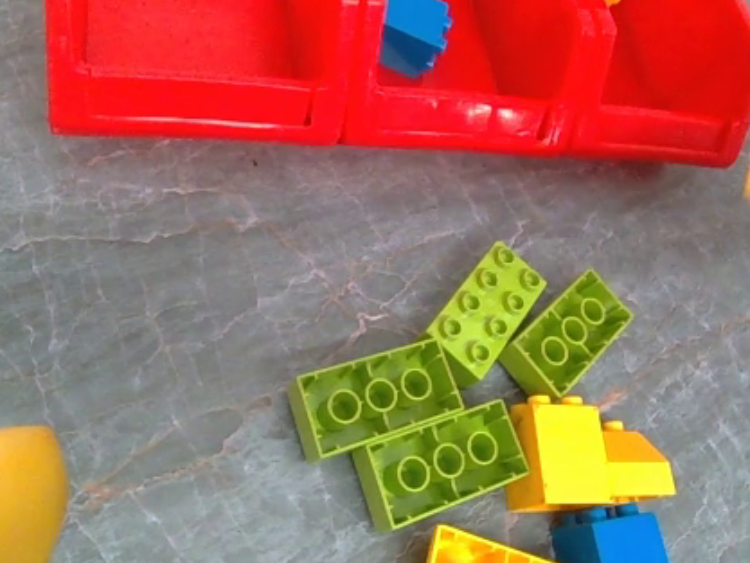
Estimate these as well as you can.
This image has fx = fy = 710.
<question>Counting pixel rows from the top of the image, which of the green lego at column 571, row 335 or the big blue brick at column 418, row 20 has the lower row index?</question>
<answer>the big blue brick</answer>
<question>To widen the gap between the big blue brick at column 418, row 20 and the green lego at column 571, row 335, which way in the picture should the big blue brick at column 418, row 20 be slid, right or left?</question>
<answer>left</answer>
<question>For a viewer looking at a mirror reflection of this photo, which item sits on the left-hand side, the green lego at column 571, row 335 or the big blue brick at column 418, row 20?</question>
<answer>the green lego</answer>
